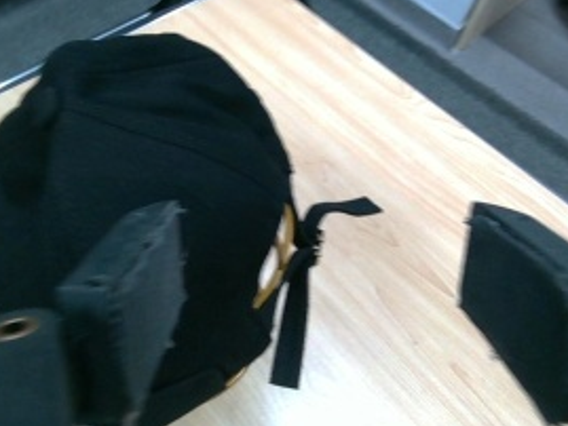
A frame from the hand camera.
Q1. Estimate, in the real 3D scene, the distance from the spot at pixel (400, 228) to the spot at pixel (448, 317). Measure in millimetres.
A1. 97

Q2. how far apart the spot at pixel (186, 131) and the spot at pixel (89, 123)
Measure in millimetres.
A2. 36

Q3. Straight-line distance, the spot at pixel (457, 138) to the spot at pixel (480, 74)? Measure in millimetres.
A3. 1097

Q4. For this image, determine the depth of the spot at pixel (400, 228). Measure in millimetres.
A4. 466

